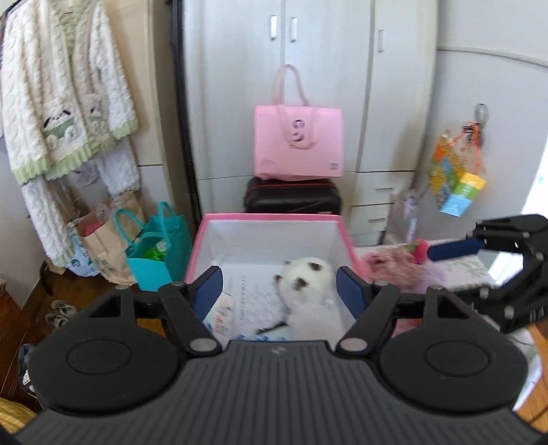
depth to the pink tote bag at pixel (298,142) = 87.6 cm.
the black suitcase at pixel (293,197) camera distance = 90.1 cm.
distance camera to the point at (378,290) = 10.1 cm.
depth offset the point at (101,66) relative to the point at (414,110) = -32.7 cm.
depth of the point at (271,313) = 35.7 cm.
